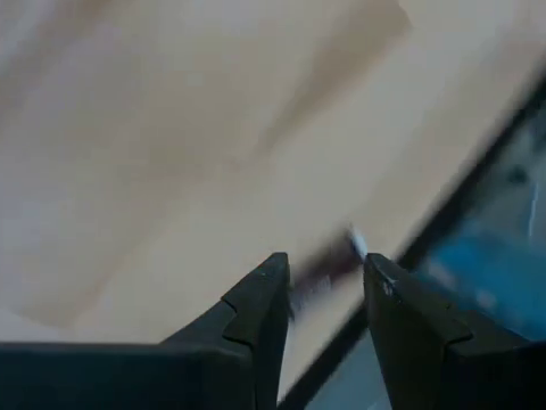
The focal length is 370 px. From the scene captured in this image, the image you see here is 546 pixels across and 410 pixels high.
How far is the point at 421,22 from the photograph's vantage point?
20.8cm

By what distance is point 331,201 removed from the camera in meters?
0.222

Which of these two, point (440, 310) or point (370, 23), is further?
point (370, 23)

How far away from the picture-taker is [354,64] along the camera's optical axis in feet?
0.663

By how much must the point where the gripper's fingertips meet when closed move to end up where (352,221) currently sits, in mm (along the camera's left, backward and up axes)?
(-33, -122, 10)

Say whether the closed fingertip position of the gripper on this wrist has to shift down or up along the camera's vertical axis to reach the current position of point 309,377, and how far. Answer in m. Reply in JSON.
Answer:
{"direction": "down", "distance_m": 0.101}

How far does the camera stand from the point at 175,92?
0.178 m

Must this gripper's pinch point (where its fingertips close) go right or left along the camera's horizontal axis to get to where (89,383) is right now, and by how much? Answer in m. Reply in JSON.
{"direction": "left", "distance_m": 0.035}

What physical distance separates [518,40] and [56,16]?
0.870ft

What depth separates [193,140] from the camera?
0.612 ft

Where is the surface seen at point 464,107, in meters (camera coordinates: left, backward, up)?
(-0.126, -0.234, 0.064)

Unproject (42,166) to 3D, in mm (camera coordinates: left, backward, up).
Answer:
(102, -169, 17)

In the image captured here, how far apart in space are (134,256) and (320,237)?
10.6 cm

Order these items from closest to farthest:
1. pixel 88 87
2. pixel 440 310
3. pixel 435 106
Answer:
pixel 440 310 < pixel 88 87 < pixel 435 106

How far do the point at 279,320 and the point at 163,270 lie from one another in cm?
13.3

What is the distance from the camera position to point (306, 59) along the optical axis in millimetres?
193

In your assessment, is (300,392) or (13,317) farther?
(300,392)

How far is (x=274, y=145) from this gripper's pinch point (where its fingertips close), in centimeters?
10.7

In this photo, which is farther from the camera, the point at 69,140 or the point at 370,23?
the point at 370,23

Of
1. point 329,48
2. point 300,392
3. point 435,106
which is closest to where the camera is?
point 329,48

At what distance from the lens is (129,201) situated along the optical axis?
7.29 inches

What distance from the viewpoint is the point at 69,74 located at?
0.535ft

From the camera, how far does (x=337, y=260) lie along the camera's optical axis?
0.772 ft

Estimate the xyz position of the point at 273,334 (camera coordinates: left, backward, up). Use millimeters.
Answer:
(0, -76, -27)

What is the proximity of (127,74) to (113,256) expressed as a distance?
0.290ft

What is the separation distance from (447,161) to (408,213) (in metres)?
0.044

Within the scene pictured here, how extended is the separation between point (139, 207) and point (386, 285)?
0.140 metres
